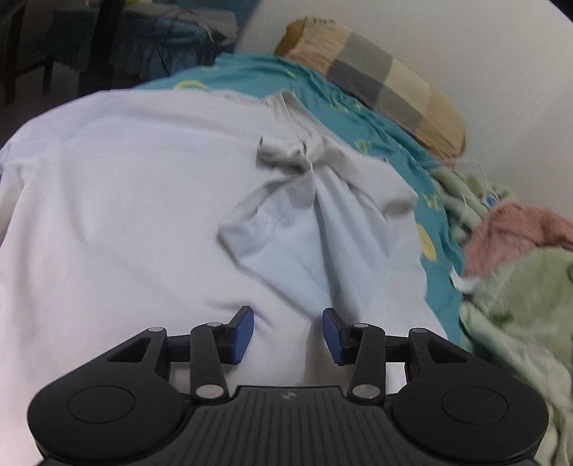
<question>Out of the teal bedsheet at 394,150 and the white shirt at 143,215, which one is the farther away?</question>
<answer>teal bedsheet</answer>
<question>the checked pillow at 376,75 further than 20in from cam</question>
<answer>yes</answer>
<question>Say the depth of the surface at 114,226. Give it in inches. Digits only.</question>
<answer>5.3</answer>
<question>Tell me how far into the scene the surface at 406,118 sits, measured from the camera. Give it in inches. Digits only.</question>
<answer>28.2</answer>
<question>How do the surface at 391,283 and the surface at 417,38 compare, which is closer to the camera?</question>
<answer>surface at 391,283</answer>
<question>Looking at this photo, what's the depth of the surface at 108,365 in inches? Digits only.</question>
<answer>2.4</answer>
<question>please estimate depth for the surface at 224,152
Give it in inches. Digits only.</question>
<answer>8.8</answer>
